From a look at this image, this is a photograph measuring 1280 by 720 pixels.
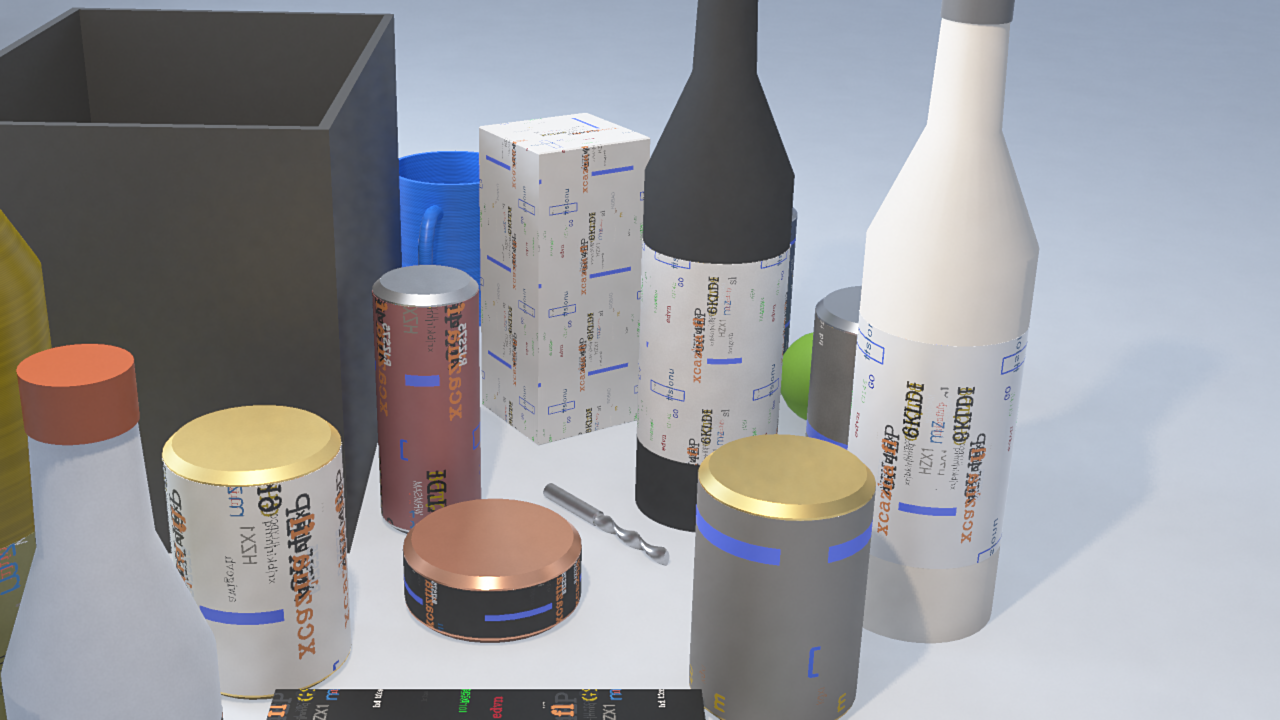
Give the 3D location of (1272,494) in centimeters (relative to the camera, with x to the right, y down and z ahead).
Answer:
(35.9, 7.6, 88.3)

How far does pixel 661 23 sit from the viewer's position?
2202 millimetres

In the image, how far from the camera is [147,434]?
0.762 metres

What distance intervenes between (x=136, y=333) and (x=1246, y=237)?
0.970 m

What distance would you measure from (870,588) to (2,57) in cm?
53.6

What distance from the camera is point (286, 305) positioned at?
74.0 centimetres

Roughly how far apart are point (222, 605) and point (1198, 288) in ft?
2.758

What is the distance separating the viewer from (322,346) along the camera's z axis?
74.8 cm

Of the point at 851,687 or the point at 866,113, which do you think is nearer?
the point at 851,687

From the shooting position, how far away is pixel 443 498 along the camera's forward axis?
0.799 m

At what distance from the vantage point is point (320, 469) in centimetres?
64.7

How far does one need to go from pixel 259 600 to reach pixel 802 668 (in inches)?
8.97

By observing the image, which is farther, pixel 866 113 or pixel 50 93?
pixel 866 113

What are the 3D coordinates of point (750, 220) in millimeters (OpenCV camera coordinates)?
(54, -68, 759)

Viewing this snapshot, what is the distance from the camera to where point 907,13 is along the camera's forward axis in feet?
7.665

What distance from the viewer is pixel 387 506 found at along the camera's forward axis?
0.810 meters

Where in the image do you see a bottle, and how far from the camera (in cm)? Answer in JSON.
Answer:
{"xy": [945, 346], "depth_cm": 67.3}

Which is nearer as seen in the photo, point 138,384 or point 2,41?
point 138,384
